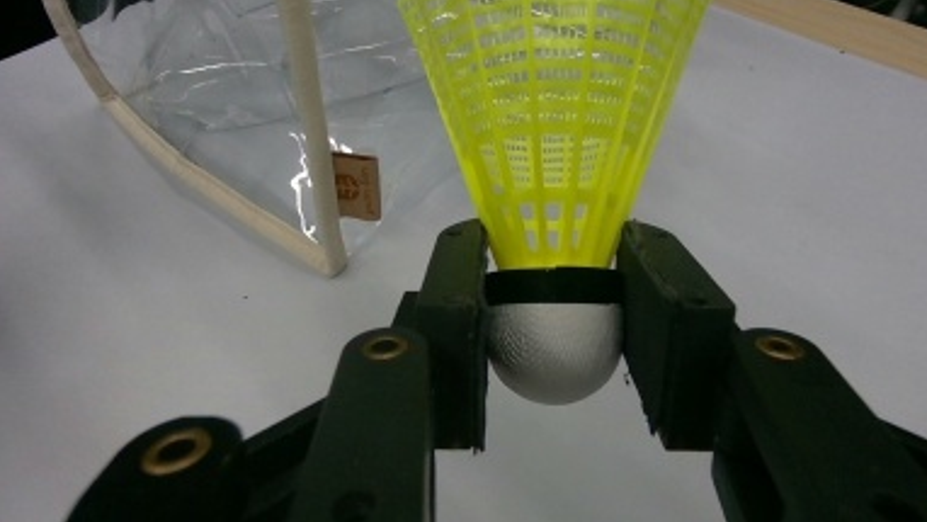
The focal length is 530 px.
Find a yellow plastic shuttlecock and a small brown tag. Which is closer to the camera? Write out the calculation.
Yellow plastic shuttlecock: pixel (525, 91), depth ≈ 7.5 cm
Small brown tag: pixel (357, 176), depth ≈ 20.2 cm
Comparison: 7.5 < 20.2
Closer to the camera: yellow plastic shuttlecock
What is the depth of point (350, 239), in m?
0.24
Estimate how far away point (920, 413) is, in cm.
18.5
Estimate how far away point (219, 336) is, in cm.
21.4
